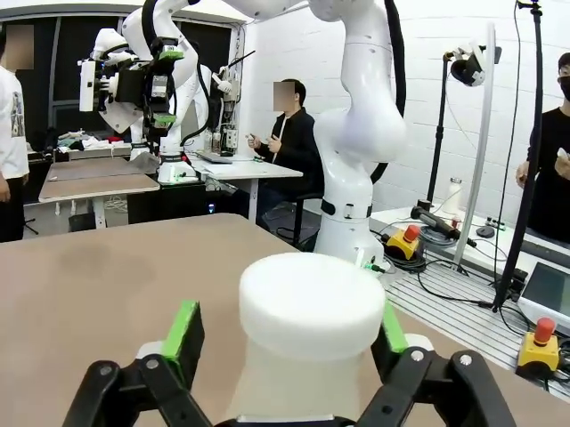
Of the spot at pixel (81, 393) and the spot at pixel (297, 180), the lower depth value goes to the spot at pixel (81, 393).
Of the spot at pixel (38, 100) and the spot at pixel (422, 236), the lower depth value goes to the spot at pixel (422, 236).
Of the spot at pixel (395, 140) and the spot at pixel (539, 241), the lower depth value goes to the spot at pixel (395, 140).
The distance between the camera and the spot at pixel (220, 165) comes out to 1.975 m.
